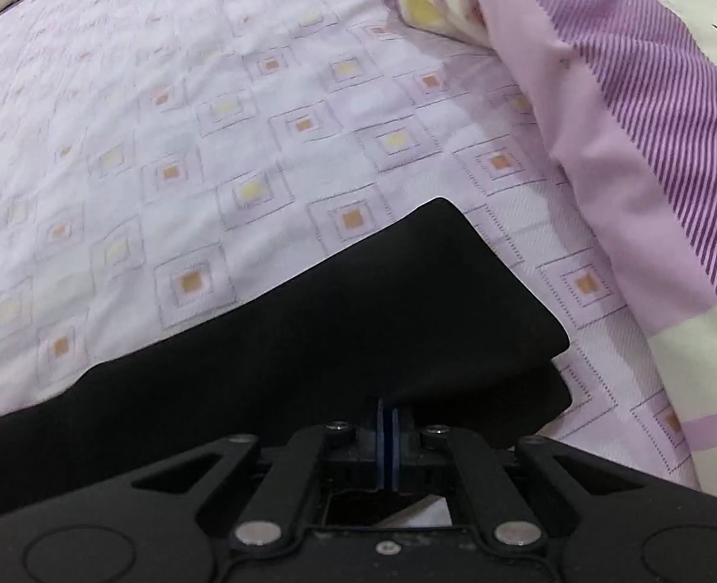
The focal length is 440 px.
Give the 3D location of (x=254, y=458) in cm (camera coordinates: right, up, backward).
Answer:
(-2.3, -3.5, -8.4)

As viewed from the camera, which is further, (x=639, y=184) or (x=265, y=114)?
(x=265, y=114)

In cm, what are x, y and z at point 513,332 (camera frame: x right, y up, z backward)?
(6.0, -1.6, -15.7)

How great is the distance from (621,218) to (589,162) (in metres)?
0.028

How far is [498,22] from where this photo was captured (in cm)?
18.2

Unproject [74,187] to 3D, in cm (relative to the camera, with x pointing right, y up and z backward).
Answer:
(-17.5, 6.4, -21.4)

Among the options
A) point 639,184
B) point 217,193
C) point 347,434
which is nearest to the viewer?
point 347,434

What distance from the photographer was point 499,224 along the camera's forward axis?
0.605 ft

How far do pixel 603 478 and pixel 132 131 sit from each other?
28.4cm

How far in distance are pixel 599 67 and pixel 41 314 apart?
0.293 meters

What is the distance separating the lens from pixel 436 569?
0.046 metres

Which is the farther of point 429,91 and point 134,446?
point 429,91

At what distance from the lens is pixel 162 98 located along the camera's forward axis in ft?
0.788

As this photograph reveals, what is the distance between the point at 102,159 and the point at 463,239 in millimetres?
217

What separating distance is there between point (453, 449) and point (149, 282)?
161 mm

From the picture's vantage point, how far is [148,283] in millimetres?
186

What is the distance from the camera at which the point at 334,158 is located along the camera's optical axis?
0.207 metres

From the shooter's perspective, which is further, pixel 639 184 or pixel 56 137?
pixel 56 137

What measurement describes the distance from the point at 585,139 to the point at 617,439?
12.5 centimetres

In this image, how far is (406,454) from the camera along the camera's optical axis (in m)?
0.092

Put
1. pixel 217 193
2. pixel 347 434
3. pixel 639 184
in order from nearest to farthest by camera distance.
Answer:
pixel 347 434 < pixel 639 184 < pixel 217 193

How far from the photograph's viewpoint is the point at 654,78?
0.130 m

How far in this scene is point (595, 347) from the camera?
0.516 ft
